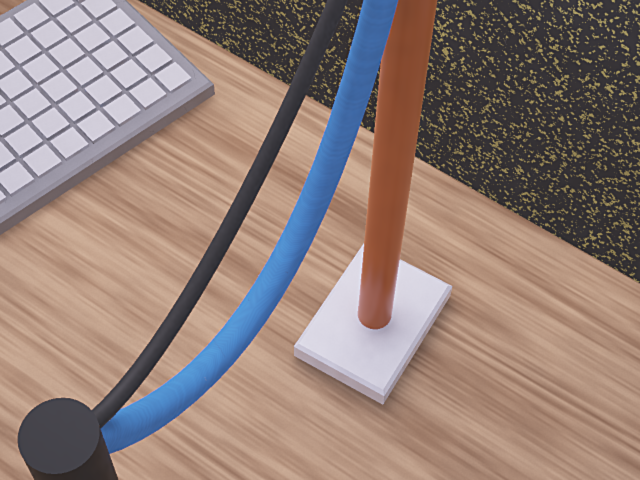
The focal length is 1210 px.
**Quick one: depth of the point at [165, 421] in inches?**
15.5 in, roughly.

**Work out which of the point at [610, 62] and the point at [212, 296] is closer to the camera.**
The point at [212, 296] is the nearer one.

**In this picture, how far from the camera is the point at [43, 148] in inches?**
27.7 in, roughly.

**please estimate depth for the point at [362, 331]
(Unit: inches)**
25.5 in, roughly.

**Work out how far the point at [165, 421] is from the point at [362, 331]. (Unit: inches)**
approx 10.4 in

